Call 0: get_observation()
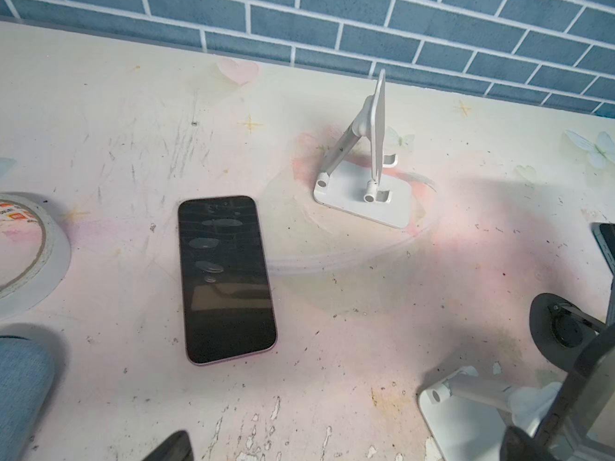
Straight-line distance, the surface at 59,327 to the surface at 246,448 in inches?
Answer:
Roughly 6.6 inches in a straight line.
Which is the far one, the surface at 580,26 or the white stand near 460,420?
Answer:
The surface at 580,26 is further away.
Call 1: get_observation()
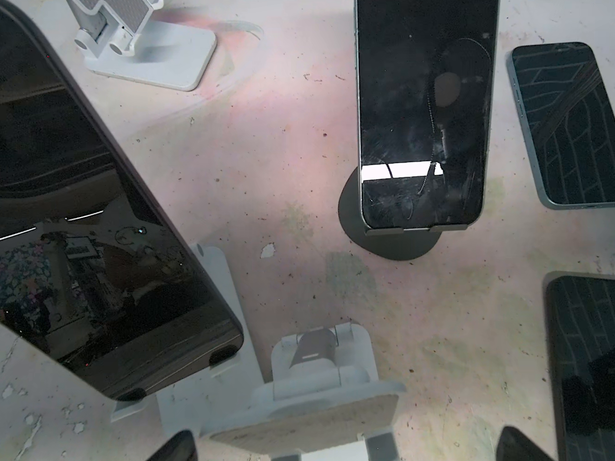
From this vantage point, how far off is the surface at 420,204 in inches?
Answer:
The camera is 6.7 inches from the surface at 420,204.
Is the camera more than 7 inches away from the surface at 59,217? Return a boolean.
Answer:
false
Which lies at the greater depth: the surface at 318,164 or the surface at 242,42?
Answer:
The farther one is the surface at 242,42.
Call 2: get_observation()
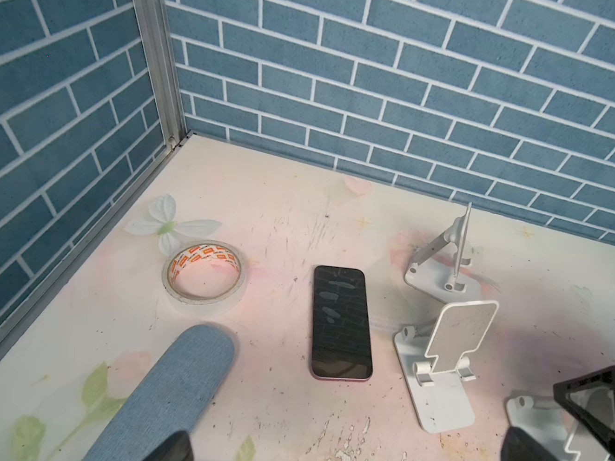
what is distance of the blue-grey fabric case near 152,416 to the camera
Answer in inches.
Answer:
It's roughly 10.7 inches from the lens.
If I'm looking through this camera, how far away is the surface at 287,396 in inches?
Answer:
Somewhere near 12.6 inches.
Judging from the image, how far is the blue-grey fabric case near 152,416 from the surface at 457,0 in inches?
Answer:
It's about 23.1 inches.
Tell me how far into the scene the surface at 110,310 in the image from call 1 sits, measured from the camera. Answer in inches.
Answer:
Roughly 5.6 inches from the viewpoint.
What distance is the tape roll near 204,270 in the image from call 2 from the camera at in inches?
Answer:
Approximately 16.5 inches.
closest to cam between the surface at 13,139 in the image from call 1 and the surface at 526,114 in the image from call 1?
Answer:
The surface at 13,139 in the image from call 1 is closer.
